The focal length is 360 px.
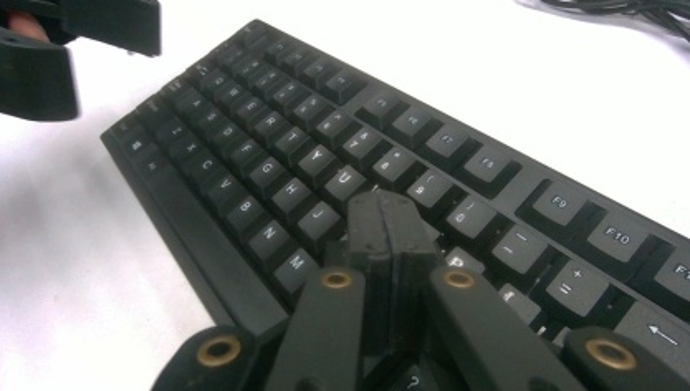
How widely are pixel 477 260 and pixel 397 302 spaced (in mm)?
52

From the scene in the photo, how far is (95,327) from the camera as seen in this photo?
0.532 ft

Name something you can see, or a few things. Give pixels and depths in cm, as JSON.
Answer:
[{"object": "keyboard", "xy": [244, 138], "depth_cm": 18.3}]

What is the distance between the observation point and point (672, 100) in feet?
0.51

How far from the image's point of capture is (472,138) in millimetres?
149

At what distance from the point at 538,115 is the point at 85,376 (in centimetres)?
23.1

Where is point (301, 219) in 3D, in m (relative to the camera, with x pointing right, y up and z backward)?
(-0.017, -0.010, -0.145)

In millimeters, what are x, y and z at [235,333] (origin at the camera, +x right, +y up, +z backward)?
(-18, -22, -58)

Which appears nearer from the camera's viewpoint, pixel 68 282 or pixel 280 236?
pixel 280 236

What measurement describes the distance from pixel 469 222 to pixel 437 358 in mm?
67

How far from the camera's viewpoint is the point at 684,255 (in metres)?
0.10

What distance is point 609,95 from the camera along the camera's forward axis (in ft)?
0.54

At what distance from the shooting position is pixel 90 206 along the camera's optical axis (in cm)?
20.7

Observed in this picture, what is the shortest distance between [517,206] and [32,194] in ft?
0.91

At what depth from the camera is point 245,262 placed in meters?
0.14

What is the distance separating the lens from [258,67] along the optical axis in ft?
0.69

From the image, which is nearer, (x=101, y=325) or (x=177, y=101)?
(x=101, y=325)

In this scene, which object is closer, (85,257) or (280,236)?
(280,236)
